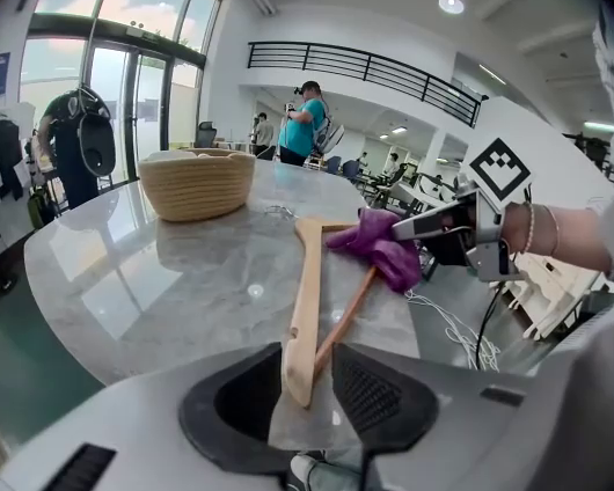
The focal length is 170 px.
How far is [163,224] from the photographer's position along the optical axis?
0.226m

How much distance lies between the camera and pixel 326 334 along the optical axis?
13.7 centimetres

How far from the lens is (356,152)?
5.750 metres

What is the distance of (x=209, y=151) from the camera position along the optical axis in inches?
12.76

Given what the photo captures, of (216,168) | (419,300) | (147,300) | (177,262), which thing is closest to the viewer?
(147,300)

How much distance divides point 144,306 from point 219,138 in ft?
16.027

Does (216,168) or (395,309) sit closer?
(395,309)

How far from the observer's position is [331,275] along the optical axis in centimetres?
20.6

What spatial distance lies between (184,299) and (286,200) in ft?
1.063

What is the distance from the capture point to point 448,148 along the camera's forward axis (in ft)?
14.007

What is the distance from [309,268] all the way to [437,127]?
5.626 metres

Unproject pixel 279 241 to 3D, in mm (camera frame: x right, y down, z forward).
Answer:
(-39, -6, 248)

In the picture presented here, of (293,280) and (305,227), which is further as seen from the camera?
(305,227)

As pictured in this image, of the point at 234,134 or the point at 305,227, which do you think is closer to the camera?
the point at 305,227

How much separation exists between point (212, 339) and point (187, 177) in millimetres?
210

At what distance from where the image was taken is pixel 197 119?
3.215m

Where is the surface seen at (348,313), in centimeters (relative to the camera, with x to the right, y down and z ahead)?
(3.9, 6.3, 15.4)

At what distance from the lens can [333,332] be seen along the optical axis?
5.27 inches

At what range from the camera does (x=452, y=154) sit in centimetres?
455.5

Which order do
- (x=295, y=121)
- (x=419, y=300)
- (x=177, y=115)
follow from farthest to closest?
(x=177, y=115), (x=295, y=121), (x=419, y=300)

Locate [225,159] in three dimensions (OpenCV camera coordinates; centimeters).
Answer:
(-11.8, -12.7, 23.0)

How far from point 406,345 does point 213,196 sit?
310 millimetres

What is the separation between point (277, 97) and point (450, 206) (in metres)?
6.505
